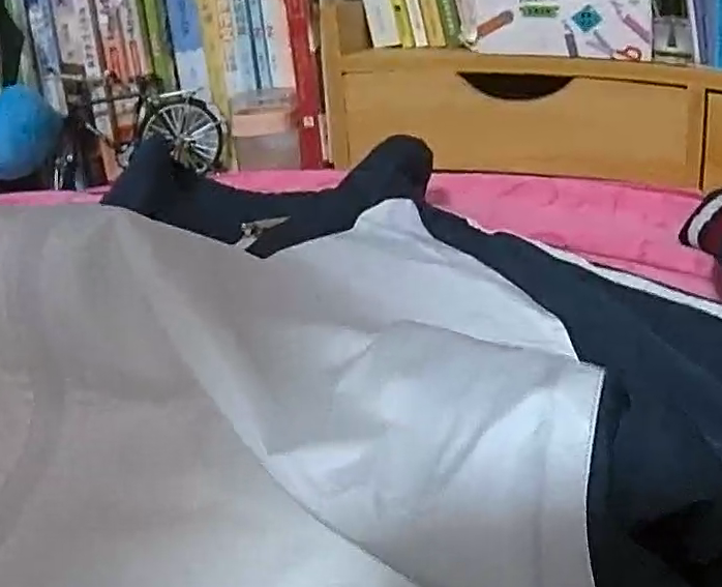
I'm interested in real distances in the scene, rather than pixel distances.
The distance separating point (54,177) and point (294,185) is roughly 8.5 inches.
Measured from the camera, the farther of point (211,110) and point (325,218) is point (211,110).
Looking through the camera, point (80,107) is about 23.2 inches away.
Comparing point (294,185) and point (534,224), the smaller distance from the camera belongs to point (534,224).
